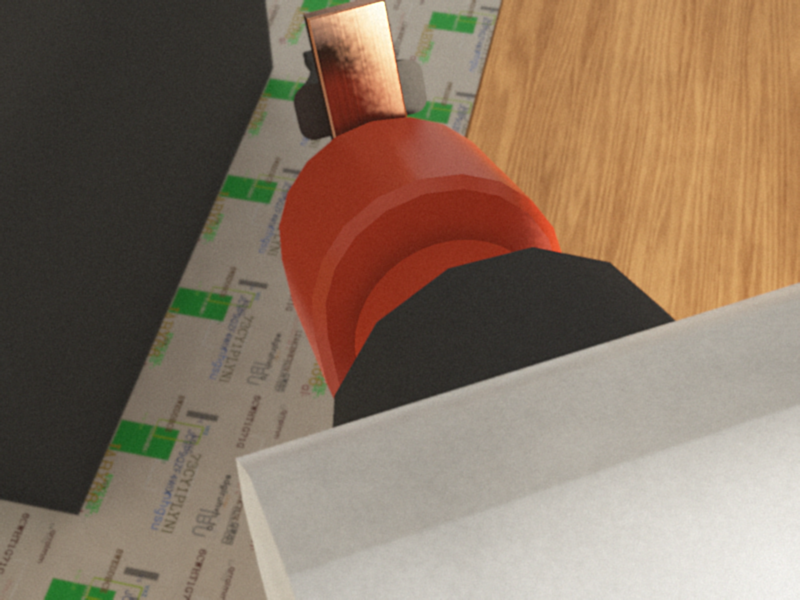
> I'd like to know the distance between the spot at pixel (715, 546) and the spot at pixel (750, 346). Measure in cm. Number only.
3.4
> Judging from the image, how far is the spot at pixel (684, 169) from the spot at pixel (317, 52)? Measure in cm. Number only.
35.1
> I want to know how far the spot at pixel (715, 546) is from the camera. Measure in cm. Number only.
13.2
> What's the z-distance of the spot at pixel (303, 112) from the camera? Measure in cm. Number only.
29.4
